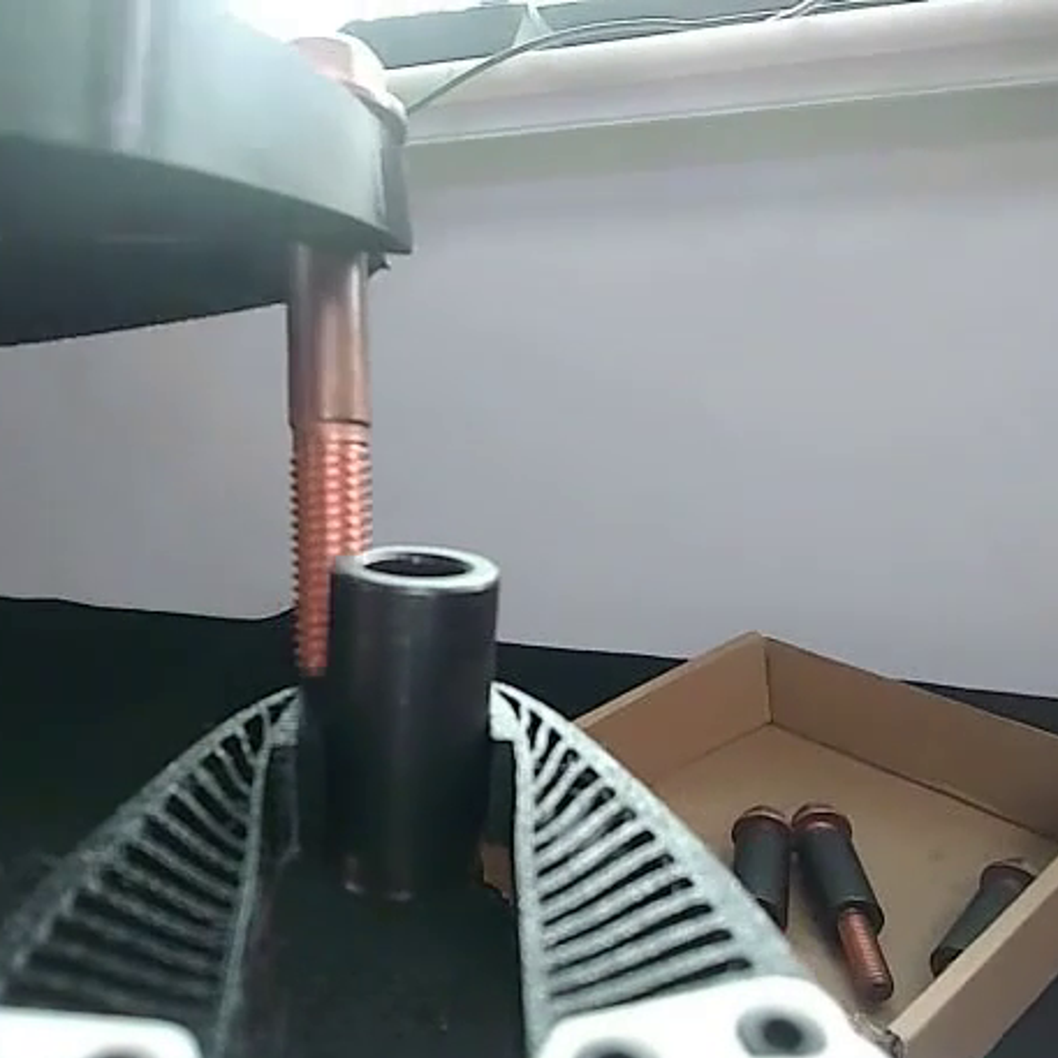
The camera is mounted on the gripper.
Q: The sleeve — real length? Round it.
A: 4 centimeters.
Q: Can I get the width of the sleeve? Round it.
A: 2 centimeters.
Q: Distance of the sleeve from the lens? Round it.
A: 12 centimeters.
